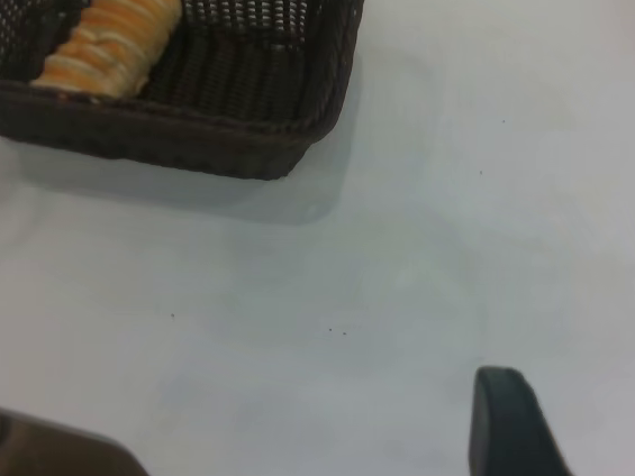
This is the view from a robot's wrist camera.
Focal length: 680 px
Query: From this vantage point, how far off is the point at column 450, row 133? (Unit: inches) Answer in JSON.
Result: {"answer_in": 21.3}
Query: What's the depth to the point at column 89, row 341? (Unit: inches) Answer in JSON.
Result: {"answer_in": 17.6}
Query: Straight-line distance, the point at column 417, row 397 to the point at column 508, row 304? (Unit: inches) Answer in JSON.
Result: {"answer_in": 3.7}
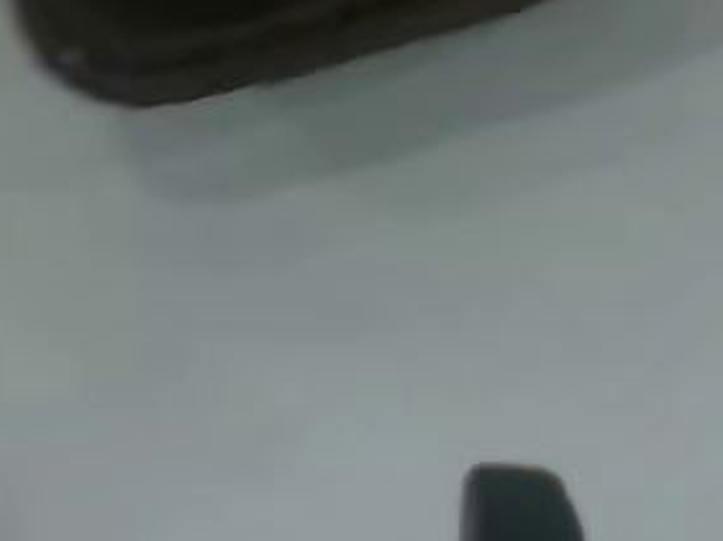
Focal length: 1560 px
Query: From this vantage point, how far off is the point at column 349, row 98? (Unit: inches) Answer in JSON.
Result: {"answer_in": 17.8}
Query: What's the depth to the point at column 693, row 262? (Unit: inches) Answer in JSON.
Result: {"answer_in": 17.0}
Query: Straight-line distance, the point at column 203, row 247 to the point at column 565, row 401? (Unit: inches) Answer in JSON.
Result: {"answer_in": 4.3}
